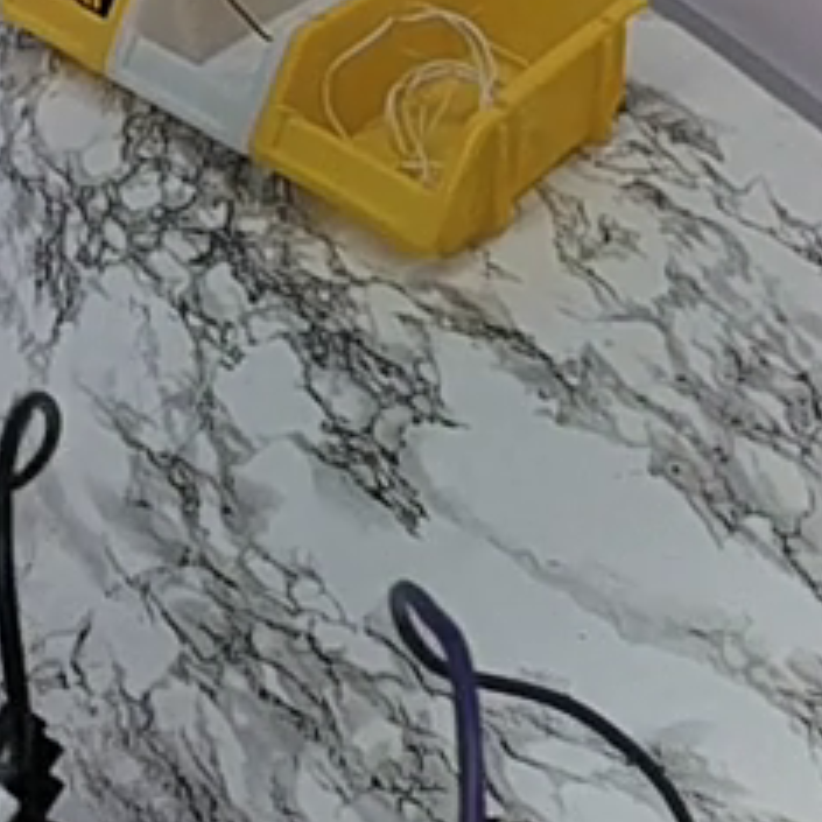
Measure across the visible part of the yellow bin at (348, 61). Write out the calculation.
Physical size ≈ 15.7 cm
Edge pixels: (296, 31), (583, 144)
Size in the image = √((583 − 296)² + (144 − 31)²) = 308 px
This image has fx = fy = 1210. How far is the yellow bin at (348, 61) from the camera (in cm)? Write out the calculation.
Depth = focal length × physical size ÷ size in the image = 1210 × 15.7 ÷ 308 = 61.7 cm
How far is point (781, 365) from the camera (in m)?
0.53
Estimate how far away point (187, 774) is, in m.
0.39
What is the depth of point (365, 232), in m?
0.59
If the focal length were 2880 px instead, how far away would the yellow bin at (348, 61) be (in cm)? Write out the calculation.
Depth = focal length × physical size ÷ size in the image = 2880 × 15.7 ÷ 308 = 146.8 cm
